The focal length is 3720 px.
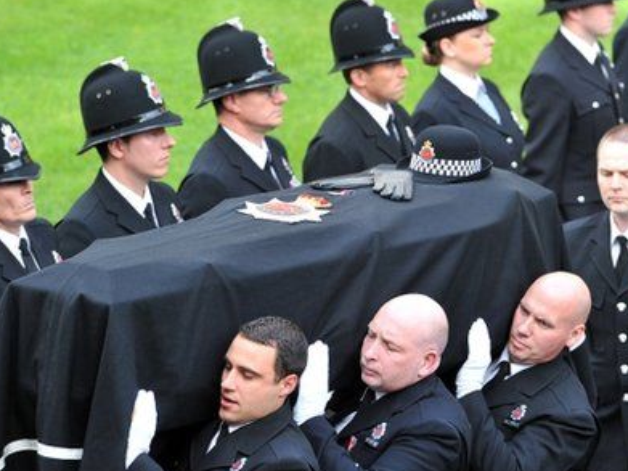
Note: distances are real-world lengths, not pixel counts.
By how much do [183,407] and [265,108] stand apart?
576 cm

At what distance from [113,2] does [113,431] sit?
23394 mm

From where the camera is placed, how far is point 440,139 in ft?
43.7

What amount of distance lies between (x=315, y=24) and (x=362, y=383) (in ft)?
68.0

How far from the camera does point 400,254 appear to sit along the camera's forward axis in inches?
482

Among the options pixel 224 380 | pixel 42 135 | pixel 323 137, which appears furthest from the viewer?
pixel 42 135

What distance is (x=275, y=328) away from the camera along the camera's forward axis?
37.4ft

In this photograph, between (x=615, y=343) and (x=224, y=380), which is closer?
(x=224, y=380)

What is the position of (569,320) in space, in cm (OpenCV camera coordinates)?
(88, 29, 1287)

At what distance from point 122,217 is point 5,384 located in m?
4.49

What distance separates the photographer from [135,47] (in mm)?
32416

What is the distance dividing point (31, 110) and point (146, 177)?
14101 millimetres

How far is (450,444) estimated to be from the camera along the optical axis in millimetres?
12193

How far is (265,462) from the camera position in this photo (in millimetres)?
11463

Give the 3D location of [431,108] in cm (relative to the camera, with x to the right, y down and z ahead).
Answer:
(60, -65, 1920)

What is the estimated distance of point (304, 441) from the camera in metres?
11.8

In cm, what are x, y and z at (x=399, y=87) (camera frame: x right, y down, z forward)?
(43, -74, 1870)

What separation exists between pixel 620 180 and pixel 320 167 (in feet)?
11.7

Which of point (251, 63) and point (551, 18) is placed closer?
point (251, 63)

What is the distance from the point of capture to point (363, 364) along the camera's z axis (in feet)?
40.1

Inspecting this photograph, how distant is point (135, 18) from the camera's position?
33.7 meters

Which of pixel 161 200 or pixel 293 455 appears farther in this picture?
pixel 161 200

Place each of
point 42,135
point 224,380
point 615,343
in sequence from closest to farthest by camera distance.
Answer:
point 224,380 < point 615,343 < point 42,135
